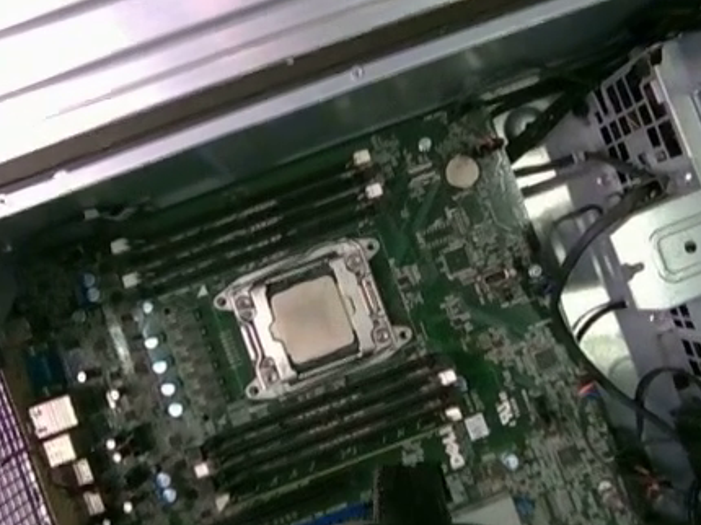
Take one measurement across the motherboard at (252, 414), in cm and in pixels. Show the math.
Actual size ≈ 29.8 cm
Edges: (55, 476), (548, 322)
Size in the image = √((548 - 55)² + (476 - 322)²) = 516 px
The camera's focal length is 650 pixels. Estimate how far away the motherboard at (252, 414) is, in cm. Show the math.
Depth = focal length · actual size / size in the image = 650 · 29.8 / 516 = 37.5 cm
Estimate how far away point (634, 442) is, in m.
0.392
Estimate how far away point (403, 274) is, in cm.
38.9
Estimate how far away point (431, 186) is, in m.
0.392
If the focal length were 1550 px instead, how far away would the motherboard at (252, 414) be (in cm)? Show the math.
Depth = focal length · actual size / size in the image = 1550 · 29.8 / 516 = 89.5 cm
